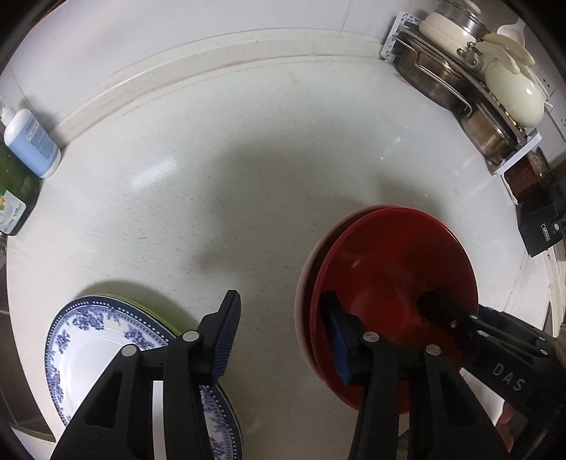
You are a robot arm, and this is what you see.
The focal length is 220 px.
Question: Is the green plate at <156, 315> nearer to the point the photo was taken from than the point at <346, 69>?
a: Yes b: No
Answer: a: Yes

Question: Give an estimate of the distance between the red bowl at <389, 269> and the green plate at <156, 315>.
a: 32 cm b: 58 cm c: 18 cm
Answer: c: 18 cm

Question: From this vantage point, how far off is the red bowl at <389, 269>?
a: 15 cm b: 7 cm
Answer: a: 15 cm

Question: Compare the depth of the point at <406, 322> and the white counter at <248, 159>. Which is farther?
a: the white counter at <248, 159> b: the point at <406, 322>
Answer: a: the white counter at <248, 159>

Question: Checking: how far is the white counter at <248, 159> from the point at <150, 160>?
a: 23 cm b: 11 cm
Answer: b: 11 cm

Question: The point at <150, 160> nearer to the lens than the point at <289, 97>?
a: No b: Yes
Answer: b: Yes

